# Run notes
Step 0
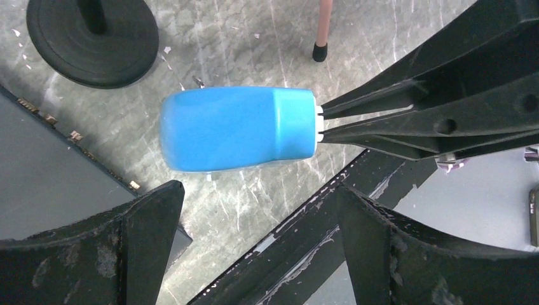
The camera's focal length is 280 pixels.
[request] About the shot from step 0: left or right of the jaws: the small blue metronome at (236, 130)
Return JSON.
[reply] {"value": "left"}
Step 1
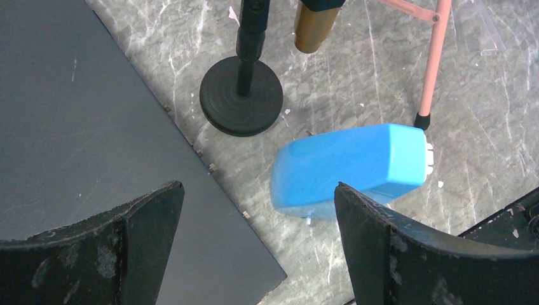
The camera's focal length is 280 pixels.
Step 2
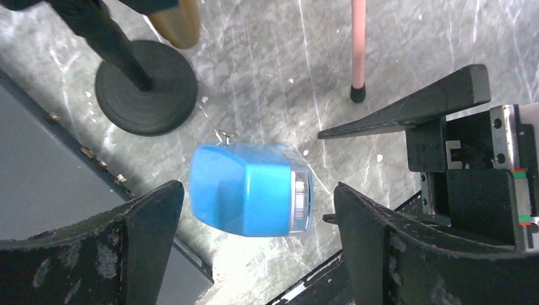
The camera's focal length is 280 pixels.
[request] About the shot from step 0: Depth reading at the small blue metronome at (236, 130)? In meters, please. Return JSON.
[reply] {"value_m": 0.164}
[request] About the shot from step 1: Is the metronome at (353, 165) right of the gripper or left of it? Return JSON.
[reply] {"value": "right"}
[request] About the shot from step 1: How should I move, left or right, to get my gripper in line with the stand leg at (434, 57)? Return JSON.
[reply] {"value": "right"}
